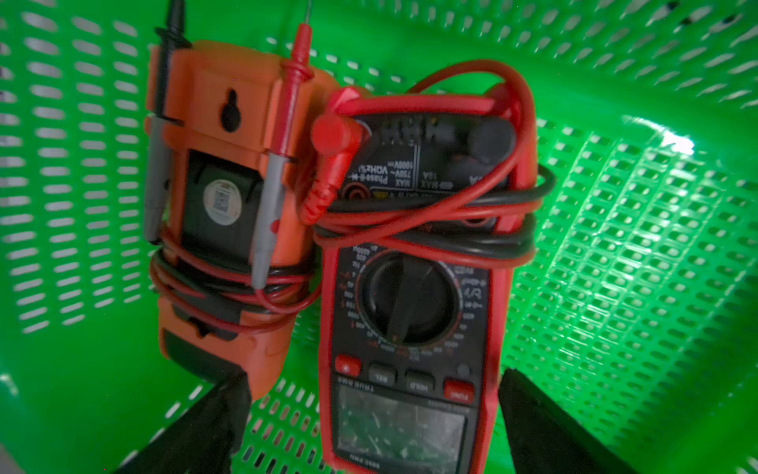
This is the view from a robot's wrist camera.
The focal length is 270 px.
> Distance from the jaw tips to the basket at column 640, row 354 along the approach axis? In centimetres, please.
3.3
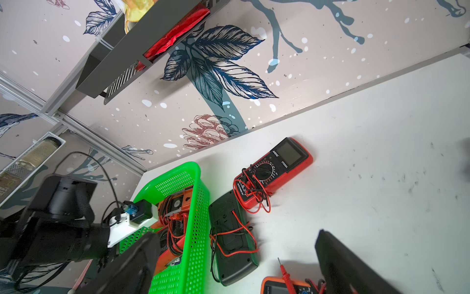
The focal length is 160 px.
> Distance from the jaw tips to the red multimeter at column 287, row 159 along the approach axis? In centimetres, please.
26.4
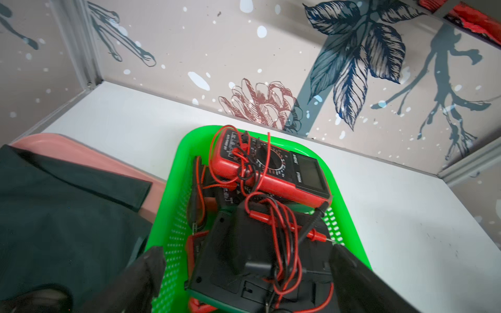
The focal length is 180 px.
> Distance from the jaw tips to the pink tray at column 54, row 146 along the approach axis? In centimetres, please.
20.7
